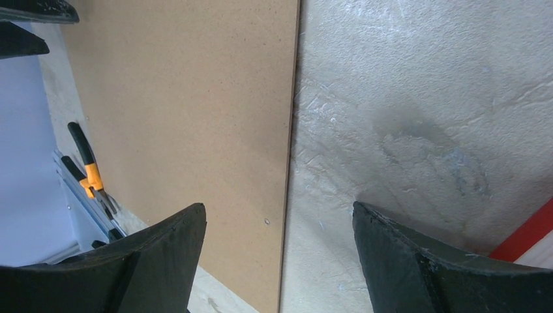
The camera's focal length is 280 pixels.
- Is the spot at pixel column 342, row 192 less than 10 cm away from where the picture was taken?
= No
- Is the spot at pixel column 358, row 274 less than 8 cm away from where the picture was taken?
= No
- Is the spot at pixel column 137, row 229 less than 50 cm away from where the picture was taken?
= Yes
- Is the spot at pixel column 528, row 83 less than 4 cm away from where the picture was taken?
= No
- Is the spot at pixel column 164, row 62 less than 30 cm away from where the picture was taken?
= Yes
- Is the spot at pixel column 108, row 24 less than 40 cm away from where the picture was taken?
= Yes
